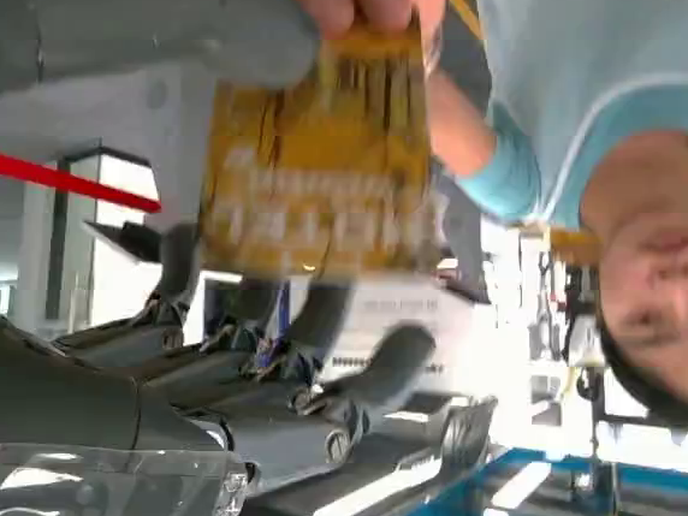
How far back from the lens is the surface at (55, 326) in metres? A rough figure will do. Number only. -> 3.3
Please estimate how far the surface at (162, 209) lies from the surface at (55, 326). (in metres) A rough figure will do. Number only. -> 2.4
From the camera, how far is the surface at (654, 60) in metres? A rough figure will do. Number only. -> 0.6
